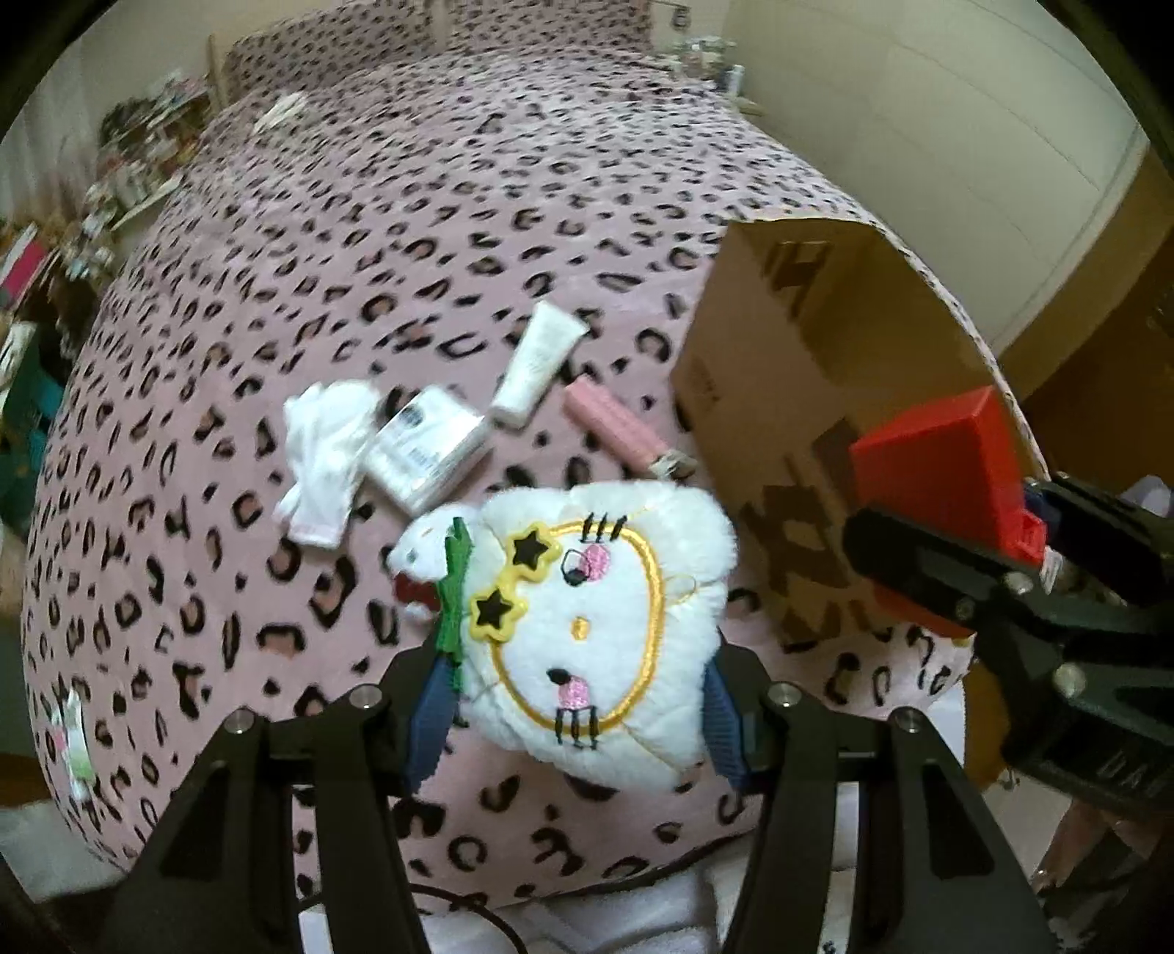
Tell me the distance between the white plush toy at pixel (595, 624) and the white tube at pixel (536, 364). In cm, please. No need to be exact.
26 cm
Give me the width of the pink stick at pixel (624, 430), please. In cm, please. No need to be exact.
3 cm
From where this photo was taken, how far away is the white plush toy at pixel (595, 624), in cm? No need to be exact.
9 cm
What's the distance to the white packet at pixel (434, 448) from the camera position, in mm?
283 mm
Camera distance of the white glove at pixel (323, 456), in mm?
274 mm
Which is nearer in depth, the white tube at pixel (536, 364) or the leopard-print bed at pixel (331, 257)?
The white tube
